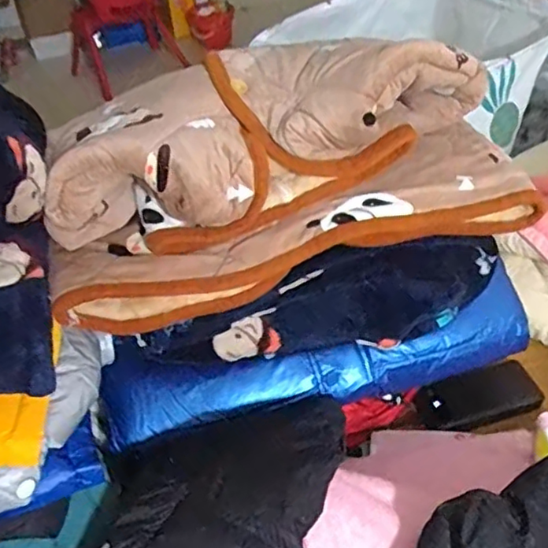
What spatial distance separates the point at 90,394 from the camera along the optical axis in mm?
529

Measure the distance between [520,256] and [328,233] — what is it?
0.523m

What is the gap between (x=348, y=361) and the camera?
62.6 cm

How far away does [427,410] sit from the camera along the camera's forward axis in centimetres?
76.2

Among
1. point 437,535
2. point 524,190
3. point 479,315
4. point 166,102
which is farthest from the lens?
point 479,315

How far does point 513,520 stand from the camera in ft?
1.577

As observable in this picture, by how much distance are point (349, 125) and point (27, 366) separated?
0.309m

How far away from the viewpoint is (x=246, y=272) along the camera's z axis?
0.539 meters

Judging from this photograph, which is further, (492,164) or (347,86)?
(492,164)

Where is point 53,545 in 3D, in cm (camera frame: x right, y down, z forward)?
(-19.3, 23.7, 51.7)

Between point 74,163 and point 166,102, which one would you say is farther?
point 166,102

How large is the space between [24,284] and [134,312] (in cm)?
9.9

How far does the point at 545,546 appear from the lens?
480mm

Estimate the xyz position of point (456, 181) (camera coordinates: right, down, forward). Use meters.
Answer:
(0.175, -0.088, 0.576)

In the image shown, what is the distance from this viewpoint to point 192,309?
1.781 ft

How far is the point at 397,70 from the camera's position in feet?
1.629

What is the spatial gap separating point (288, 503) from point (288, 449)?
0.058m

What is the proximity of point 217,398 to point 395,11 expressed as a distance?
1039mm

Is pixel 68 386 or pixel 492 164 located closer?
pixel 68 386

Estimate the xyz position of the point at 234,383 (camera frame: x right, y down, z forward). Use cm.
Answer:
(-4.2, 11.5, 62.4)

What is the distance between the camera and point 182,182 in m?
0.485

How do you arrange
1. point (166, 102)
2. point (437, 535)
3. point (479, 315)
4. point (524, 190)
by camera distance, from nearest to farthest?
point (437, 535) < point (166, 102) < point (524, 190) < point (479, 315)

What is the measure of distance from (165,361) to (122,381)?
0.054m
